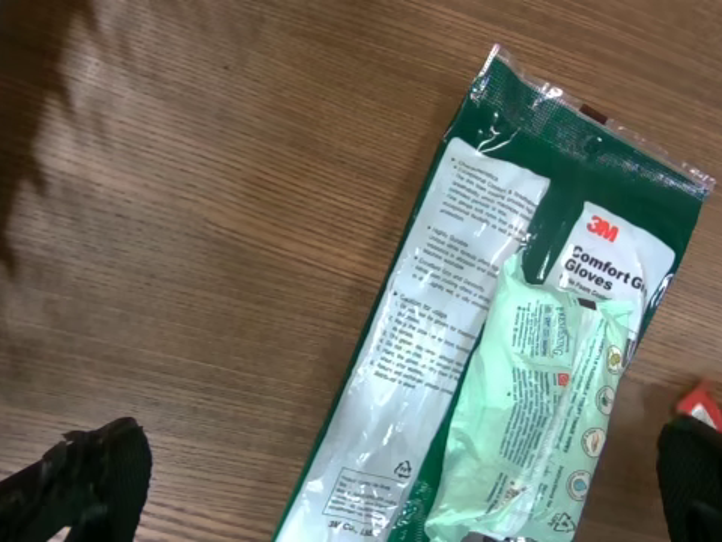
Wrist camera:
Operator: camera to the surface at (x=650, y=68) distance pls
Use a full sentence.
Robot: The z-distance from the camera to the surface at (x=650, y=68) is 243 millimetres.
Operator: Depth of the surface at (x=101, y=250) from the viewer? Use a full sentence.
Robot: Along the camera's viewing axis, the surface at (x=101, y=250) is 224 millimetres out.
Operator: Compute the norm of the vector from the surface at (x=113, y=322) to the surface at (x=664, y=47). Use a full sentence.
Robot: The distance from the surface at (x=113, y=322) to the surface at (x=664, y=47) is 304 millimetres.
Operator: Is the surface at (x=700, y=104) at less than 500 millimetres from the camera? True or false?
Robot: True
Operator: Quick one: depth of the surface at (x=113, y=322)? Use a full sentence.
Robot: The surface at (x=113, y=322) sits 225 millimetres from the camera.
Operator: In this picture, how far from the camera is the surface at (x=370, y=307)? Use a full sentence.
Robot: The depth of the surface at (x=370, y=307) is 233 millimetres.
